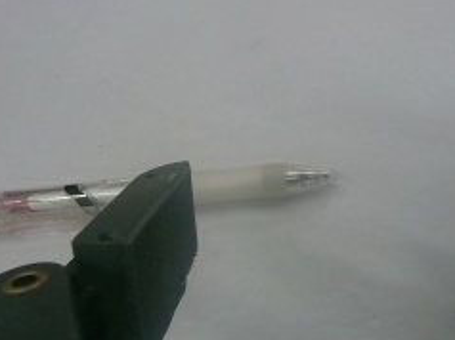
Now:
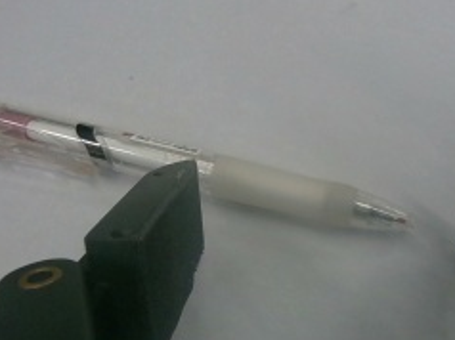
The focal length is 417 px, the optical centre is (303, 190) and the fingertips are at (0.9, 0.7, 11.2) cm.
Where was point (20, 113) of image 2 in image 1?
[19, 193]
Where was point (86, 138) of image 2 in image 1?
[75, 193]
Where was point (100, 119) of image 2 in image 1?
[81, 179]
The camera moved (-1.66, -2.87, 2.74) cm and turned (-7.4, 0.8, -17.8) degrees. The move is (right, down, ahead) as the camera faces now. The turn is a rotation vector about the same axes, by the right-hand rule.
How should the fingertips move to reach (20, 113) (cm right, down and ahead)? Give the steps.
Same point in image 1: (19, 193)
Lens distortion: small
With the camera's turn undone = (19, 193) rotated by (7.4, -0.8, 17.8) degrees = (26, 48)
Disparity in y = 48 - 113 = -65 px
Pixels from centre = 48 - 190 = -142 px
Depth = (focal length * move down - pixels from centre * move ahead) / disparity = (417 * (-2.87) - (-142) * 2.74) / (-65) = (-1196.79 - (-389.08)) / (-65) = -807.71 / (-65) = 12.4 cm
Right of the camera = (x - centre x) * depth / focal length = (20 - 303) * 12.4 / 417 = -8.4 cm
Down from the camera = (y - centre y) * depth / focal length = (113 - 190) * 12.4 / 417 = -2.3 cm
From the fingertips = (right, down, depth) - fingertips = (-8.4, -2.3, 12.4) - (0.9, 0.7, 11.2) = (-9.3, -3.0, 1.2) cm
Would the fingertips close on that exact spot? no
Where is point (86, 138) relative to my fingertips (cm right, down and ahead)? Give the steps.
Same point in image 1: (75, 193)
Lens distortion: small
With the camera's turn undone = (75, 193) rotated by (7.4, -0.8, 17.8) degrees = (82, 67)
Disparity in y = 67 - 138 = -71 px
Pixels from centre = 67 - 190 = -123 px
Depth = (focal length * move down - pixels from centre * move ahead) / disparity = (417 * (-2.87) - (-123) * 2.74) / (-71) = (-1196.79 - (-337.02)) / (-71) = -859.77 / (-71) = 12.1 cm
Right of the camera = (x - centre x) * depth / focal length = (86 - 303) * 12.1 / 417 = -6.3 cm
Down from the camera = (y - centre y) * depth / focal length = (138 - 190) * 12.1 / 417 = -1.5 cm
From the fingertips = (right, down, depth) - fingertips = (-6.3, -1.5, 12.1) - (0.9, 0.7, 11.2) = (-7.2, -2.2, 0.9) cm
Would the fingertips close on that exact spot? no
